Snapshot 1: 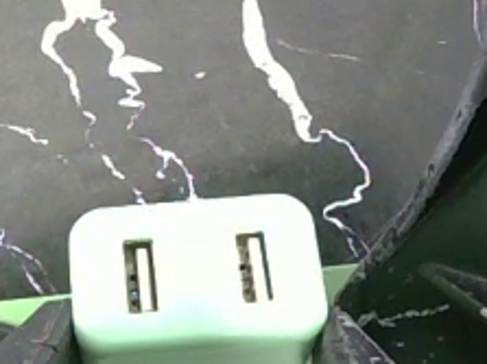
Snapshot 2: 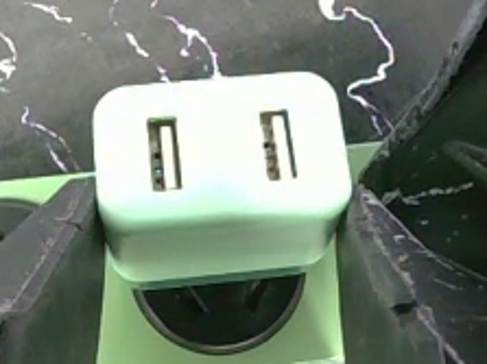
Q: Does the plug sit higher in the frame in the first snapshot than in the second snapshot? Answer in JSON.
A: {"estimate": "no"}
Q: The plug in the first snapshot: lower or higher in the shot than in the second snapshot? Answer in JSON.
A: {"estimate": "lower"}
